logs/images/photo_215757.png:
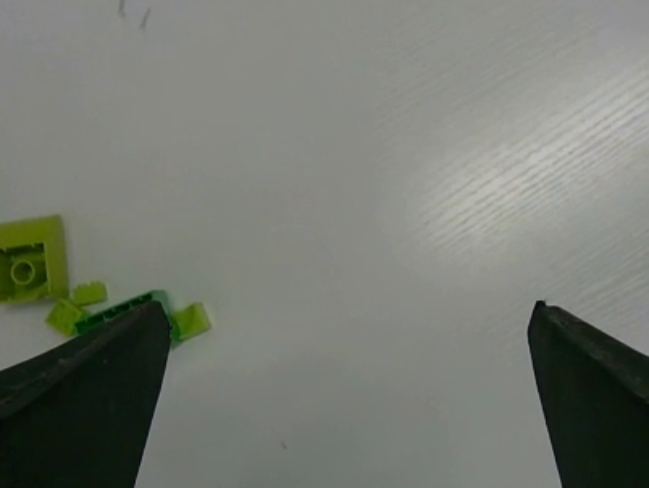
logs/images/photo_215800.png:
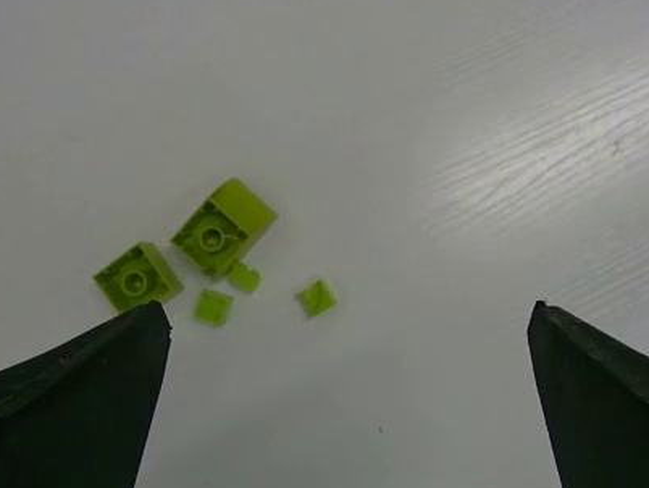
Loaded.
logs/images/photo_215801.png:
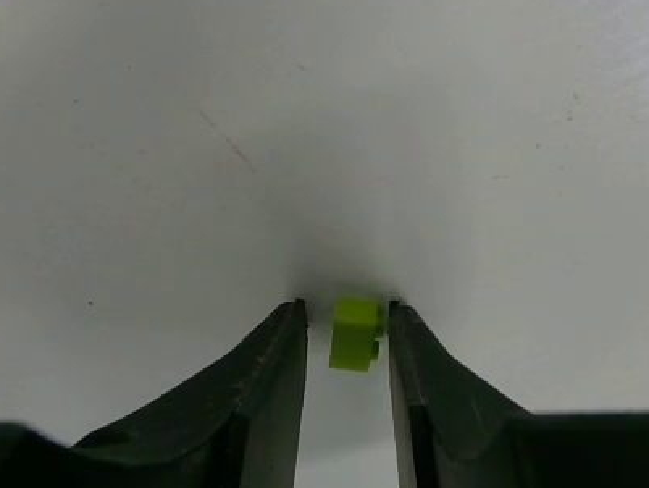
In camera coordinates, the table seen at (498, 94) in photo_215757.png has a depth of 0.357 m.
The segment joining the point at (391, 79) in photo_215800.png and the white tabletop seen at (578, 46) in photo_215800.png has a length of 0.106 m.
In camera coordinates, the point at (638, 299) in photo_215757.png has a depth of 0.340 m.
